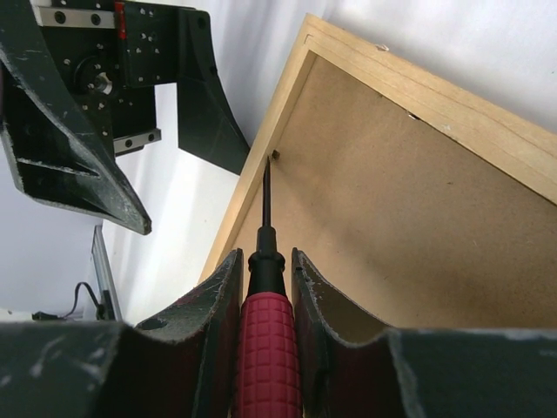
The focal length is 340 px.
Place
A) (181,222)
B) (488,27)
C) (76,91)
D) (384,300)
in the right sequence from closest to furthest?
(488,27), (384,300), (76,91), (181,222)

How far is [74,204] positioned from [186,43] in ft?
0.418

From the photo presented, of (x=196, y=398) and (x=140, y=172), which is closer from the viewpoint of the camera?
(x=196, y=398)

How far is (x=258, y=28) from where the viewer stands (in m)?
0.246

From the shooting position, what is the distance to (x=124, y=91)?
0.742ft

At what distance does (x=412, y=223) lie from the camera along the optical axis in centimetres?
13.8

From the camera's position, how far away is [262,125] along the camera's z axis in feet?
0.715

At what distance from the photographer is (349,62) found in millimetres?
161

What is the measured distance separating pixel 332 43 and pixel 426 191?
91 millimetres

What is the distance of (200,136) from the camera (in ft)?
0.832

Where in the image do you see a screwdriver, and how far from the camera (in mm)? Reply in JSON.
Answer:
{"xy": [267, 349], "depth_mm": 104}

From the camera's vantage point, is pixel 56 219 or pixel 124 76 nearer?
pixel 124 76

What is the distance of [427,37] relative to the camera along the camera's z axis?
0.449ft

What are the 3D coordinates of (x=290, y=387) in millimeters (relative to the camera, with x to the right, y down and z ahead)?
(3, 51, 98)

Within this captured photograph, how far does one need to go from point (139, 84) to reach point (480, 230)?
0.211m

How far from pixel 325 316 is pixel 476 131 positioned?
0.271ft

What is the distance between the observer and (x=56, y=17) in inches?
7.00

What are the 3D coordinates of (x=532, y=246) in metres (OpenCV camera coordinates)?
(0.079, 0.011, 0.104)
